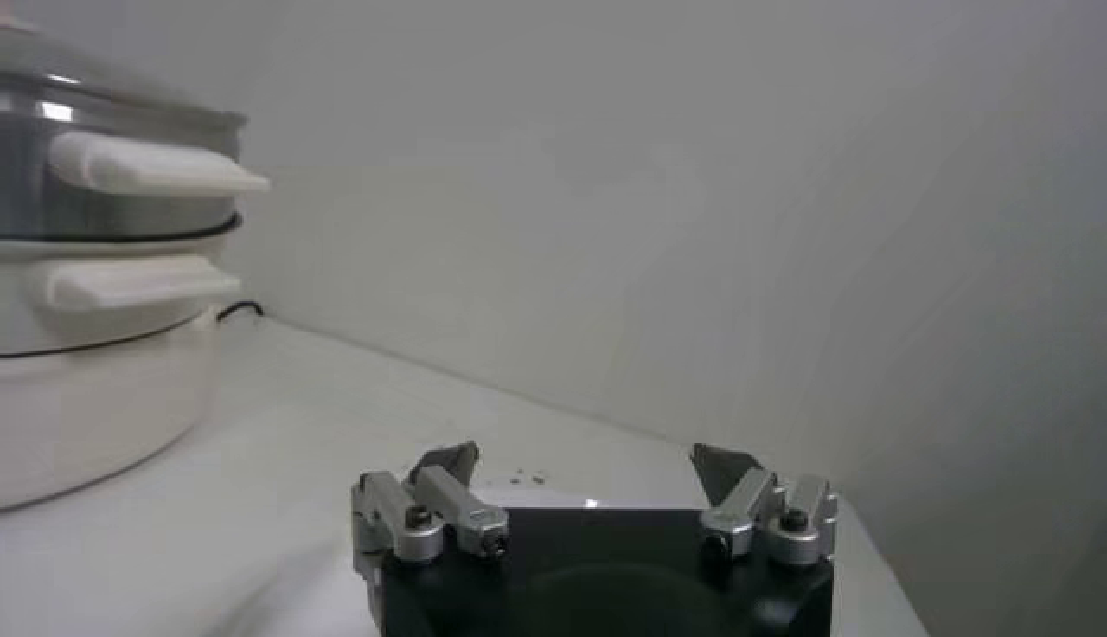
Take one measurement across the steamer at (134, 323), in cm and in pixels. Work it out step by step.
Physical span: about 22.0 cm
Edge pixels: (134, 80), (134, 464)
Span in pixels = 464 - 80 = 384 px
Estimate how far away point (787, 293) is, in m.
0.526
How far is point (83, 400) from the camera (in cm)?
30.0
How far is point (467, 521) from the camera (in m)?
0.143
